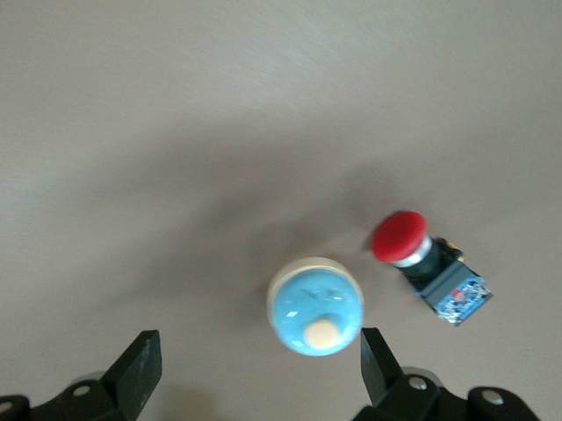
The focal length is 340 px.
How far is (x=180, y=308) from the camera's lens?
0.235 m

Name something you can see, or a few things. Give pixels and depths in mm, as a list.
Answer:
- red push button (421, 258): 201 mm

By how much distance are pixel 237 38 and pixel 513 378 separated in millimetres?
322

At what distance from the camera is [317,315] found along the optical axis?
200mm

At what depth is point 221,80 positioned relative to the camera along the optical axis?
195 millimetres

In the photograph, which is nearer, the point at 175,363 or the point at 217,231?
the point at 217,231

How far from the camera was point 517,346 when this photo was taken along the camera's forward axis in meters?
0.261

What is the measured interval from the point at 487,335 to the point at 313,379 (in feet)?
0.450

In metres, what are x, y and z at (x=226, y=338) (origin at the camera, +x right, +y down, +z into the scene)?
(-0.040, 0.091, 0.244)

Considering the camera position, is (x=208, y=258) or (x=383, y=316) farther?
(x=383, y=316)

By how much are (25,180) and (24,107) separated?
43 mm

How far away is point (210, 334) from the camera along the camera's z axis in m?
0.242

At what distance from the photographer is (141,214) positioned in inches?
8.44

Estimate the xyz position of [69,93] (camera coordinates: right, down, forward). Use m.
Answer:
(-0.122, -0.068, 0.192)

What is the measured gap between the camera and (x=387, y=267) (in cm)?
23.5

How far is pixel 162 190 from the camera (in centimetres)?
21.1

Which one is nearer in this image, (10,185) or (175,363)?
(10,185)

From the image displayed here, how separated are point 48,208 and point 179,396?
0.540 feet
